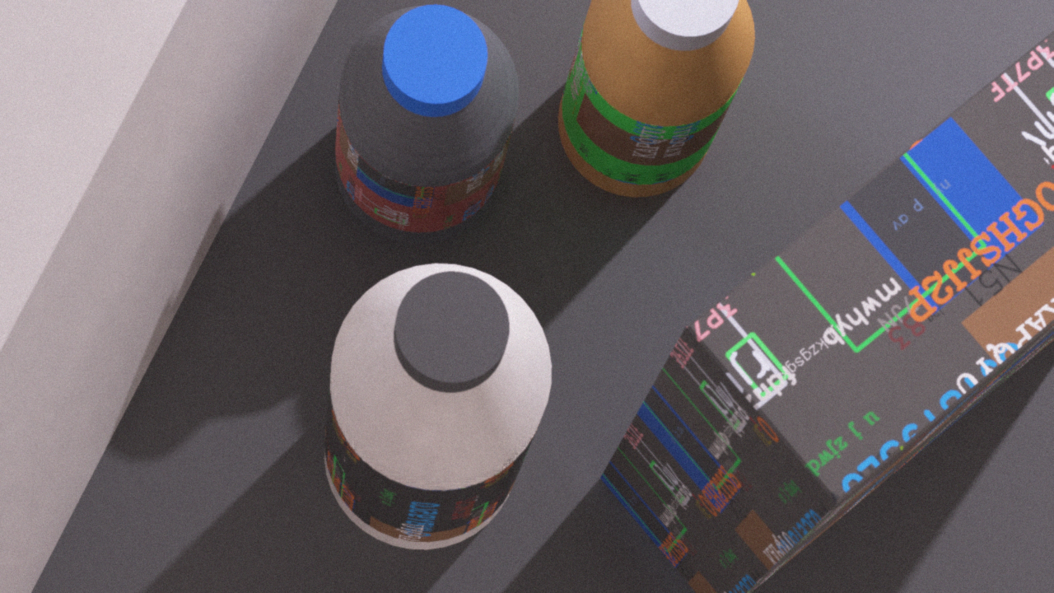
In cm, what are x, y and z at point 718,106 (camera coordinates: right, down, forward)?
(5.7, -5.7, 92.1)

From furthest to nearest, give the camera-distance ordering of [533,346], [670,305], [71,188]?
[670,305]
[533,346]
[71,188]

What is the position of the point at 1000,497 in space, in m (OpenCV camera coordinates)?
(0.152, 0.065, 0.985)

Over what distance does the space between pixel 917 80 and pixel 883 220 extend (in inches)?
9.54

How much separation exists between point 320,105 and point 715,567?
0.204m

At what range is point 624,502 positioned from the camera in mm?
969

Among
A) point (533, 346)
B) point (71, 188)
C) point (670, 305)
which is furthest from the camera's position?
point (670, 305)

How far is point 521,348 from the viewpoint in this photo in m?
0.839

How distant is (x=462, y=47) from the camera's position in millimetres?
888

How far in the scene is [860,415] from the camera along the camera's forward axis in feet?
2.528

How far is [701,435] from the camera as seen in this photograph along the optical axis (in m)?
0.832

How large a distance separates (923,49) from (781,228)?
79 millimetres

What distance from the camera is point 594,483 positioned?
3.201 ft

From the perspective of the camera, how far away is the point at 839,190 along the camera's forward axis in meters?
1.005

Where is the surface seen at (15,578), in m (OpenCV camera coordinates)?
(-0.151, 0.083, 0.908)

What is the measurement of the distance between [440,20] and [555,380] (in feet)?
0.479

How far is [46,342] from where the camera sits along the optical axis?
0.778 meters

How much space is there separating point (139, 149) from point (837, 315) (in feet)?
0.596

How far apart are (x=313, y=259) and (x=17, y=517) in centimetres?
16.3

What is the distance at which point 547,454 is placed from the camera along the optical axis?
3.204ft

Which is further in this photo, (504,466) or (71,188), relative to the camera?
(504,466)
